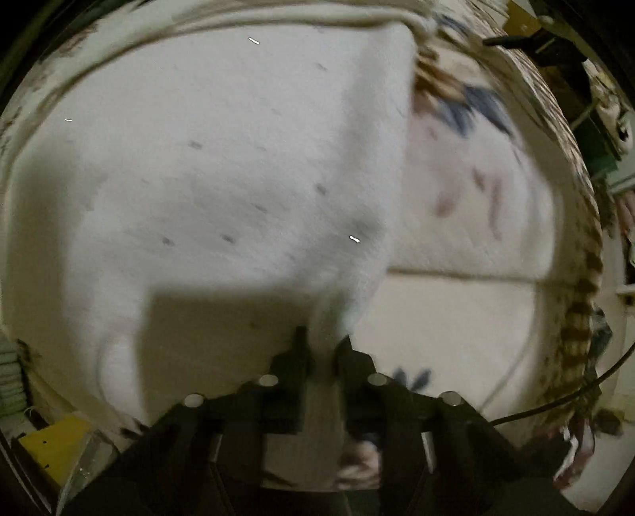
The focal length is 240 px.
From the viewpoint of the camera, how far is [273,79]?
87 millimetres

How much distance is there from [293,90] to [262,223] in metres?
0.064

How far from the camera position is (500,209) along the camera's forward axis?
9.4 cm

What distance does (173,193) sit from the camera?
0.085 m

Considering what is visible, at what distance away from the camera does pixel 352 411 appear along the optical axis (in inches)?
2.63

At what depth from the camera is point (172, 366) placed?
0.299ft

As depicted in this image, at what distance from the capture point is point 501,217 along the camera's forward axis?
9.4cm

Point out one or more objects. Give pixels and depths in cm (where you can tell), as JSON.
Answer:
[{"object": "floral blanket", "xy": [476, 191], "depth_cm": 9.3}, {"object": "dark cable", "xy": [556, 402]}, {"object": "white knitted garment", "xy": [206, 166], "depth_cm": 8.6}]

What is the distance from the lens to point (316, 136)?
0.302ft

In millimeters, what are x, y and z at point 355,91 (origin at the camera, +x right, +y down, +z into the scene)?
(17, -84, 91)

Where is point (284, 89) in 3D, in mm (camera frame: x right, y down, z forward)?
(-16, -82, 88)

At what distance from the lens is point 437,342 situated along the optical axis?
100mm

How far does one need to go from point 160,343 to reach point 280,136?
105 millimetres

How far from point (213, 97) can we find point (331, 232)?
8.6cm

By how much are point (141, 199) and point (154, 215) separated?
0.038 feet
